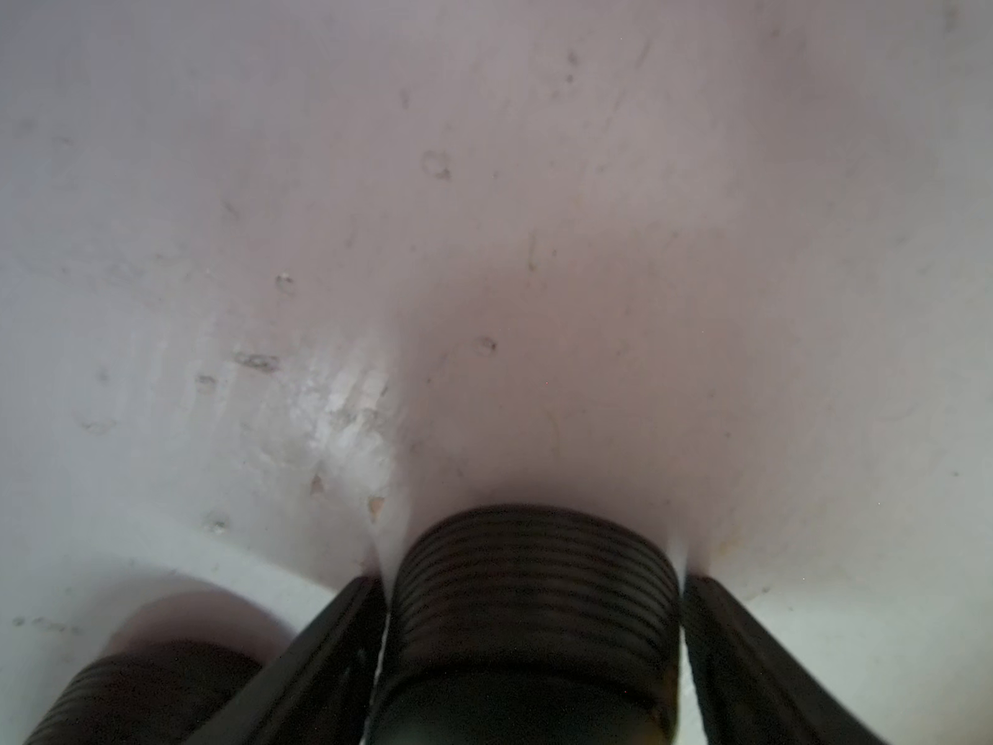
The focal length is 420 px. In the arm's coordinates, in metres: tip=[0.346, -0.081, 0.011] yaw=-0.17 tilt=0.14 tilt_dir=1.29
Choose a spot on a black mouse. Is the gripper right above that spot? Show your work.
Black mouse: pixel (531, 581)
Where the gripper would land: (529, 596)
Error right in the image ≈ 0.000 m
Error up in the image ≈ 0.018 m
Image right, in the arm's axes = (cos(yaw), sin(yaw)) = (cos(-0.17), sin(-0.17)) = (0.986, -0.169)
Image up, in the arm's axes = (-sin(yaw), cos(yaw)) = (0.169, 0.986)
Move = error right × image right + error up × image up = 0.000 × (0.986, -0.169) + 0.018 × (0.169, 0.986) = (0.003, 0.018) m
Goal = tip + move = (0.346, -0.081) + (0.003, 0.018) = (0.349, -0.063) m
Length of the move = √(0.003² + 0.018²) = 0.018 m
Lined up (within 0.02 m)? 0.018 < 0.02, so yes
